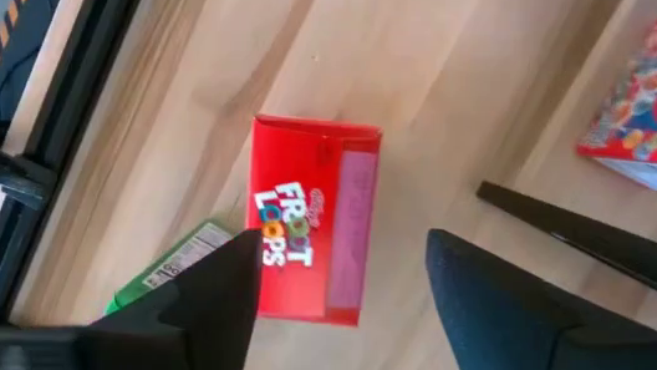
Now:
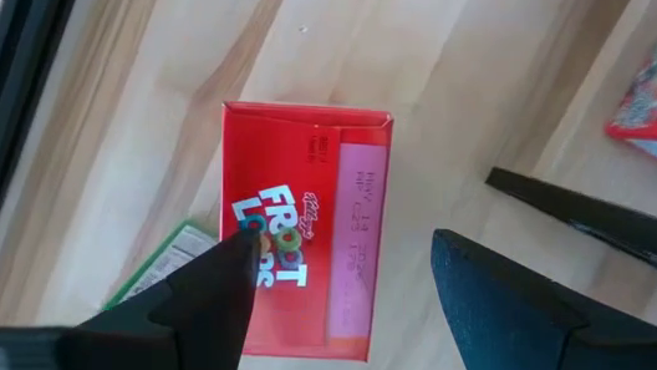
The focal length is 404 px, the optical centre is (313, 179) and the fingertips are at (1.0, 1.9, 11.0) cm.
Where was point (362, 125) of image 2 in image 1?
[360, 136]
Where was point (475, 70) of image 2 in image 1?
[466, 94]
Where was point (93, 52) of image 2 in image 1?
[139, 74]
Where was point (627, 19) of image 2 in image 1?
[595, 55]
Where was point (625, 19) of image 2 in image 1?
[594, 53]
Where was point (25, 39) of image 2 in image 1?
[88, 57]
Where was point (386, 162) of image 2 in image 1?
[376, 166]
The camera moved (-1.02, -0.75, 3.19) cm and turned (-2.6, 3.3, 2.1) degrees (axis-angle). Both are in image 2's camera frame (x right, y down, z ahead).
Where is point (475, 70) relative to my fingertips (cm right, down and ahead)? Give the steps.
Match in image 1: (466, 94)
Lens distortion: small
Without the rotation = (466, 94) rotated by (2.6, -3.3, -2.1) degrees = (438, 71)
Shift in x = 438 − 475 = -37 px
Pixels from centre = 438 − 313 = 125 px
Depth = (focal length × move right − pixels from centre × move ahead) / shift = (404 × (-1.02) − 125 × 3.19) / (-37) = (-412.08 − 398.75) / (-37) = -810.83 / (-37) = 21.9 cm
Right of the camera = (x − centre x) × depth / focal length = (475 − 313) × 21.9 / 404 = 8.8 cm
Down from the camera = (y − centre y) × depth / focal length = (70 − 179) × 21.9 / 404 = -5.9 cm
Offset = (right, down, depth) − fingertips = (8.8, -5.9, 21.9) − (1.0, 1.9, 11.0) = (7.8, -7.8, 10.9) cm
If I closed now, would that point be between the fingertips? no
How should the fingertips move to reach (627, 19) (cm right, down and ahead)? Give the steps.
Match in image 1: (595, 55)
Lens distortion: small
Without the rotation = (595, 55) rotated by (2.6, -3.3, -2.1) degrees = (561, 30)
Shift in x = 561 − 627 = -66 px
Pixels from centre = 561 − 313 = 248 px
Depth = (focal length × move right − pixels from centre × move ahead) / shift = (404 × (-1.02) − 248 × 3.19) / (-66) = (-412.08 − 791.12) / (-66) = -1203.2 / (-66) = 18.2 cm
Right of the camera ≈ 14.4 cm
Down from the camera ≈ -7.3 cm
Offset = (right, down, depth) − fingertips = (14.4, -7.3, 18.2) − (1.0, 1.9, 11.0) = (13.4, -9.2, 7.2) cm
If I closed now, would that point be between the fingertips? no
